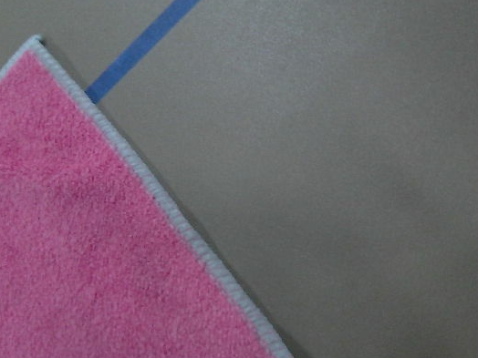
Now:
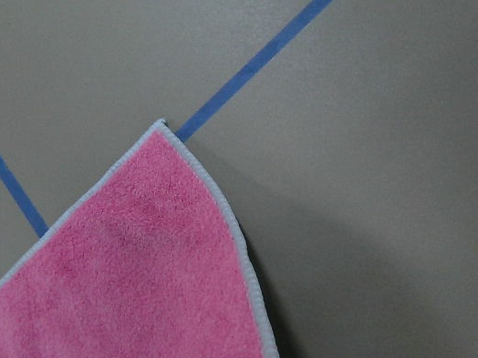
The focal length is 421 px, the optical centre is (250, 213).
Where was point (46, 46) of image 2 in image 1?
out of view
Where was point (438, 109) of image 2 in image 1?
out of view
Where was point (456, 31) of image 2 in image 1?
out of view
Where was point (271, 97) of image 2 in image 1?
out of view
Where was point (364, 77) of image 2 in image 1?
out of view
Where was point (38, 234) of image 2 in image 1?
out of view
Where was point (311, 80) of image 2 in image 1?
out of view
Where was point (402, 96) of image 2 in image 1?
out of view
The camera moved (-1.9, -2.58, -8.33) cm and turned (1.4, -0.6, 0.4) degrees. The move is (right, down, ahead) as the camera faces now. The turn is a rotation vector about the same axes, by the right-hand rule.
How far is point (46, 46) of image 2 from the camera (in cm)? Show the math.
In image 1: out of view, so can't triangulate
Depth ~ 34.0 cm
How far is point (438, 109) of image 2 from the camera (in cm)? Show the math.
In image 1: out of view, so can't triangulate
Depth ~ 24.6 cm
